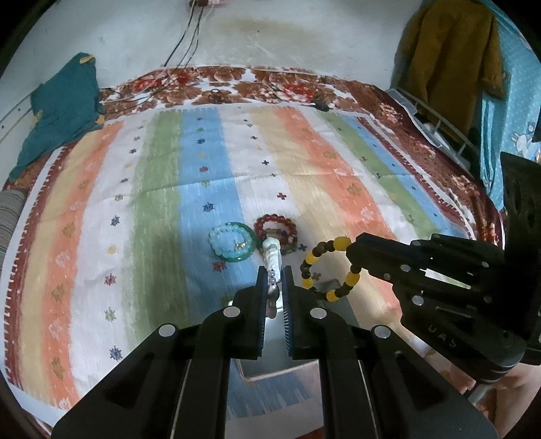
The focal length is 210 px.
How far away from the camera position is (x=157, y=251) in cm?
29.1

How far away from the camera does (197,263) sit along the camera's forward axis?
11.72 inches

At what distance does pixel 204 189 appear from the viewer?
0.388 m

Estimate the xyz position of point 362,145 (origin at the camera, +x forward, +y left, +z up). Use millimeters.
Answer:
(644, -307, 273)

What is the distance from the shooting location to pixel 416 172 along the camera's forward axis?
24.60 inches

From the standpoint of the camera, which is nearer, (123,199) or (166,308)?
(166,308)

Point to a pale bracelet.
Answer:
[272,256]

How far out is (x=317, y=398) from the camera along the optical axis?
178 mm

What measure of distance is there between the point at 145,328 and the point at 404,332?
1.266 feet

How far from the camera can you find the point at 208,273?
0.292 metres

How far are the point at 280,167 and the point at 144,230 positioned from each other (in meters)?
0.316

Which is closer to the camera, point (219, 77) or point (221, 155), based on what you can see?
point (221, 155)

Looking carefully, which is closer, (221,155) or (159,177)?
(159,177)

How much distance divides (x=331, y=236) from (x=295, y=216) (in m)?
0.078

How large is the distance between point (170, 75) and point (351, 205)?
929 mm

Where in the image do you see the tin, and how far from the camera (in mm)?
(271, 367), 217 mm

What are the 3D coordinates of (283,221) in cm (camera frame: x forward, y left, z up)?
(37.3, -1.7, 0.3)

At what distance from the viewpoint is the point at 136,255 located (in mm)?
278

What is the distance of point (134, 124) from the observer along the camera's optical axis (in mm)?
498
